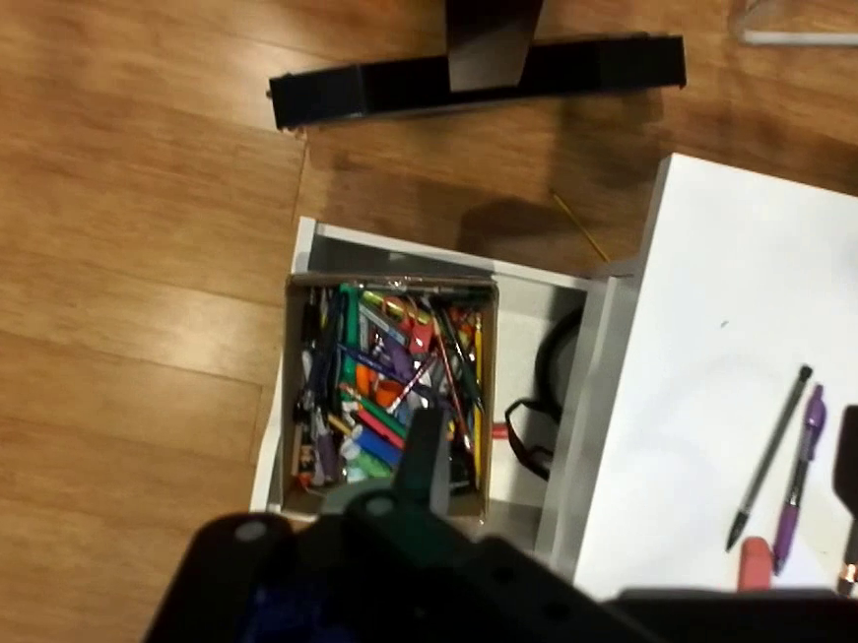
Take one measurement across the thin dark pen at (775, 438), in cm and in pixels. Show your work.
Actual size ~ 14.7 cm
Opposite edges: (726, 551), (808, 365)
Size in pixels = sqrt((808 - 726)**2 + (551 - 365)**2) = 203 px
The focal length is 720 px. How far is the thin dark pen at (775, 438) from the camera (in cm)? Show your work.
Depth = focal length * actual size / size in pixels = 720 * 14.7 / 203 = 52.1 cm
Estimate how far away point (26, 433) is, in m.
1.229
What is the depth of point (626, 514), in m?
0.526
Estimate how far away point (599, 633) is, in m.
0.081
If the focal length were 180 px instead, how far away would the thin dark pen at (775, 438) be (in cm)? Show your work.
Depth = focal length * actual size / size in pixels = 180 * 14.7 / 203 = 13.0 cm
